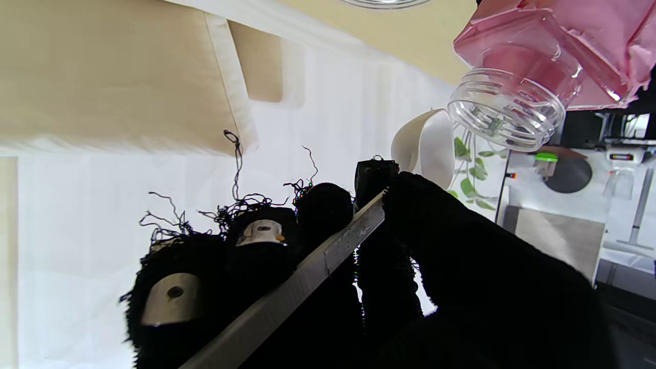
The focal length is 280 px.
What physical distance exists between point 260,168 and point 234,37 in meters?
0.21

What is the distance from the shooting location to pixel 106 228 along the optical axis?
0.35 meters

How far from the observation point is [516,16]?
11.4 centimetres

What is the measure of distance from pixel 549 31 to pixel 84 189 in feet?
1.47

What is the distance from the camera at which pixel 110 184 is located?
1.156 ft

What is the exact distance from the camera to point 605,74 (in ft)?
0.36

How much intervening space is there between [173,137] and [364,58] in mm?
430

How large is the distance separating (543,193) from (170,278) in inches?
122.96

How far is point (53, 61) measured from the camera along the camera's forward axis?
1.043ft

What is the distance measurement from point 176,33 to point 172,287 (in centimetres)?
44.2

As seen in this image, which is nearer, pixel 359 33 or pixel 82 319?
pixel 82 319

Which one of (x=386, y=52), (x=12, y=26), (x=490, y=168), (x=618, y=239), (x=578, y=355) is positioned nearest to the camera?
(x=578, y=355)

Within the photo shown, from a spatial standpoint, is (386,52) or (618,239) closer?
(386,52)

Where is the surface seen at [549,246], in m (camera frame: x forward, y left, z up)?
(2.495, -2.037, -0.562)

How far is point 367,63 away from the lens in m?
0.62

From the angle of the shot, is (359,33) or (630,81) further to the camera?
(359,33)

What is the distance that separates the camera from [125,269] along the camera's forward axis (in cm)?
36.6

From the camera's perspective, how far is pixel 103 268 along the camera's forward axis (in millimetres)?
351

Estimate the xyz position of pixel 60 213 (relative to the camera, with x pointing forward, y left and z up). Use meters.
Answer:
(0.324, 0.308, -0.034)

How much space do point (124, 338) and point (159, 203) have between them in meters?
0.18

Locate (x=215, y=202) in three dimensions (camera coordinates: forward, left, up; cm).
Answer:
(43.2, 16.6, -2.8)

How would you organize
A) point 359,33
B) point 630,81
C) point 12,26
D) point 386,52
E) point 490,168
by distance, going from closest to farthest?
1. point 630,81
2. point 12,26
3. point 359,33
4. point 386,52
5. point 490,168

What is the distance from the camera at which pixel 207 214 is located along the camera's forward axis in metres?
0.43
